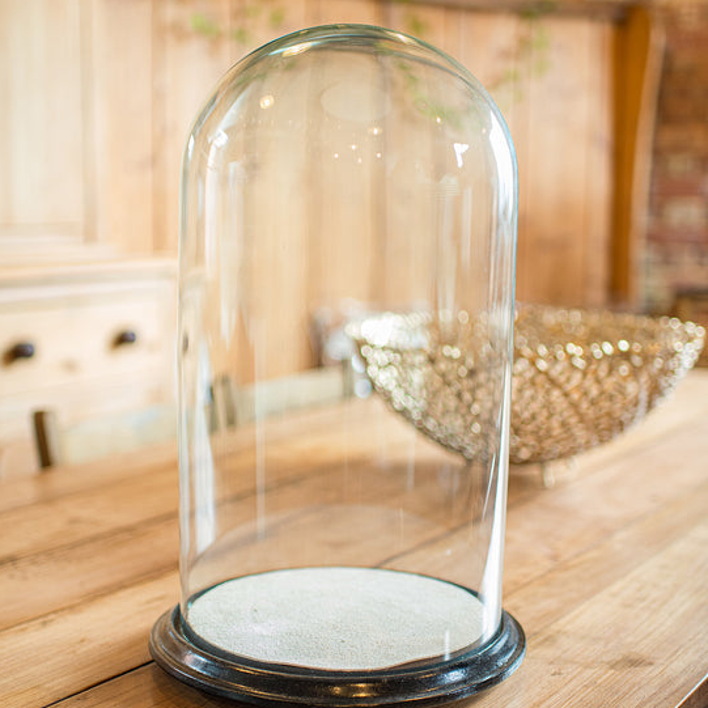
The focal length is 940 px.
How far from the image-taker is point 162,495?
3.44 feet

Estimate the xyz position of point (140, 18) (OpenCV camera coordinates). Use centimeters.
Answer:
(-58, -92, 260)

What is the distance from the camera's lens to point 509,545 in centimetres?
92

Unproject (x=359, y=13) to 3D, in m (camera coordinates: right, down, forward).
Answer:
(0.02, -1.11, 3.08)

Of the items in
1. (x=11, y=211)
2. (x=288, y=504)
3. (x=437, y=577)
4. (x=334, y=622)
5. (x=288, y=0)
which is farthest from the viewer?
(x=288, y=0)

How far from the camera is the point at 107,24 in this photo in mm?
2519

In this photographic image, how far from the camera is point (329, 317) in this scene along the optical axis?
2.12 metres

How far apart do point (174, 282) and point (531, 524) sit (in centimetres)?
151

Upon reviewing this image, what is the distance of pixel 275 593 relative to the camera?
26.8 inches

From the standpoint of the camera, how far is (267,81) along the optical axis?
0.72 meters

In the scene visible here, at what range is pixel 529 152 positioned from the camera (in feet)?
11.5

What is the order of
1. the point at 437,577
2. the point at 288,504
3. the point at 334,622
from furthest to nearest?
1. the point at 288,504
2. the point at 437,577
3. the point at 334,622

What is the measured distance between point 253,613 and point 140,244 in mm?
2195

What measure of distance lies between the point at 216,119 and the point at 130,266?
1504 millimetres

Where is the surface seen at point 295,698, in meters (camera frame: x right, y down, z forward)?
(-0.03, 0.20, 0.54)

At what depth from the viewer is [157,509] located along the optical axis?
3.27 ft

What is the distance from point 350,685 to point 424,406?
0.53 meters

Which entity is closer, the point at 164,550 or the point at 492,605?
the point at 492,605

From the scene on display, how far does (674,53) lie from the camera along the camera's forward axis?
140 inches

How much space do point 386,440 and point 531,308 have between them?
16.2 inches

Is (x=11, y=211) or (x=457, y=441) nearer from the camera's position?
(x=457, y=441)

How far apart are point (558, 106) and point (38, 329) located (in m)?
2.28

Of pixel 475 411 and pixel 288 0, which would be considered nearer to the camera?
pixel 475 411
